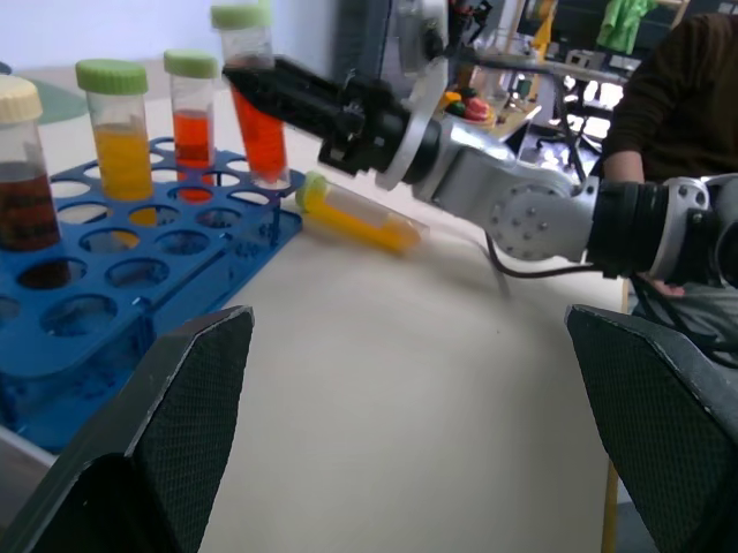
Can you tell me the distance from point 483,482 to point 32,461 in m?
0.181

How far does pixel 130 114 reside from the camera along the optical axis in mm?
260

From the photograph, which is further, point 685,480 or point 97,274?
point 97,274

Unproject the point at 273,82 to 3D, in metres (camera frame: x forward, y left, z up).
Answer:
(0.278, 0.059, 0.122)

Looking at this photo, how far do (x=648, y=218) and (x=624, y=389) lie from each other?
0.251m

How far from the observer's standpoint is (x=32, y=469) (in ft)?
0.511

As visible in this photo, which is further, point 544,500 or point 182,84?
point 182,84

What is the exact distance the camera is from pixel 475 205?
31.8cm

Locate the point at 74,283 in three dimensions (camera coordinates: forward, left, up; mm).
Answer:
(209, 138, -2)

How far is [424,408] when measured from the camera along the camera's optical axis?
0.240 m

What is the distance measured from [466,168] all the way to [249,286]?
0.167m

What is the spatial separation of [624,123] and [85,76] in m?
1.080

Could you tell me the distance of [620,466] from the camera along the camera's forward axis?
3.20 inches

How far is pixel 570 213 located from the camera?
29.5 centimetres

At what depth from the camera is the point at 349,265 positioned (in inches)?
13.58

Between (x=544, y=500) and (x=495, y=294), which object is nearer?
(x=544, y=500)

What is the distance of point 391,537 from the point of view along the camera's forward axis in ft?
0.596

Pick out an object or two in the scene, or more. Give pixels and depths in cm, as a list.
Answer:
- dark sleeve [680,104]: 99.3 cm
- yellow test tube [359,220]: 37.5 cm
